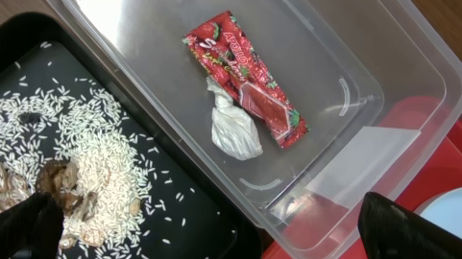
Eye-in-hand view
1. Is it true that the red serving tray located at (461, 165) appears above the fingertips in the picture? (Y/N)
Y.
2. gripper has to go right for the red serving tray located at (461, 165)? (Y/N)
Y
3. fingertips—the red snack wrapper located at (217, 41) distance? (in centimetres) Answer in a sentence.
From the end effector fingertips to the red snack wrapper located at (217, 41) it is 20.4 centimetres.
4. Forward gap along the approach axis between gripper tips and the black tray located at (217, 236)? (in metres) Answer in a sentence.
The gripper's remaining advance to be level with the black tray located at (217, 236) is 0.124 metres.
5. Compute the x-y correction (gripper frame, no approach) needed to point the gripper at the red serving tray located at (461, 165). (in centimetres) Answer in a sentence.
In the tool frame, pointing the fingers straight at the red serving tray located at (461, 165) calls for a shift of 26.8 centimetres to the right and 13.7 centimetres down.
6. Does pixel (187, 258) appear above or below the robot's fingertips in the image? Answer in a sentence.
In the image, pixel (187, 258) is below the robot's fingertips.
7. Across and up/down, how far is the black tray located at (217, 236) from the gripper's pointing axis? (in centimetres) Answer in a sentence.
The alignment correction needed for the black tray located at (217, 236) in the tool frame is 0.6 centimetres to the right and 16.0 centimetres down.
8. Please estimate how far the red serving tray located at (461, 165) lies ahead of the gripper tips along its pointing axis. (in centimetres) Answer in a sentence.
The approach depth from the fingertips to the red serving tray located at (461, 165) is about 19.5 centimetres.
